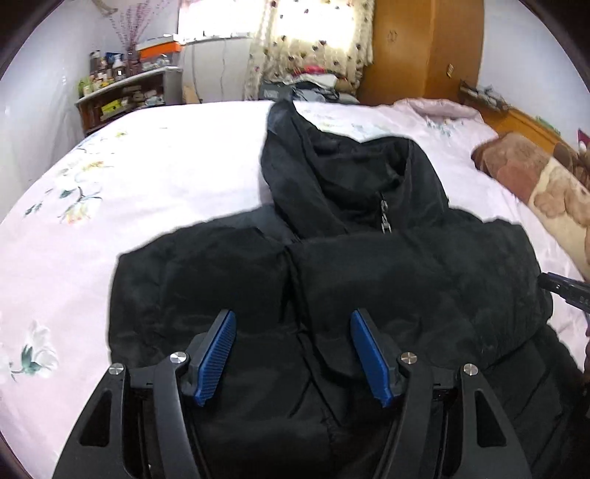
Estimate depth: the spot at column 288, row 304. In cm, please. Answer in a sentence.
The distance from the camera to the spot at column 288, row 304 is 12.5 centimeters.
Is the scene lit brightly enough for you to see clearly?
Yes, it's brightly lit.
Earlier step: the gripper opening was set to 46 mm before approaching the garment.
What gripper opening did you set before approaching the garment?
46 mm
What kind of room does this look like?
A bedroom.
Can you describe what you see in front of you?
A black padded jacket is spread out on a bed with a pale, floral-patterned cover, and gripper fingers with blue pads reach in from the bottom of the view. Behind the bed are a patterned curtain, a wooden cabinet and a small shelf holding assorted items. A brown patterned pillow or cushion lies on the right.
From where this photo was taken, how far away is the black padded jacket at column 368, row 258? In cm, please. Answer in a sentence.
The image puts the black padded jacket at column 368, row 258 at a depth of 12.8 centimeters.
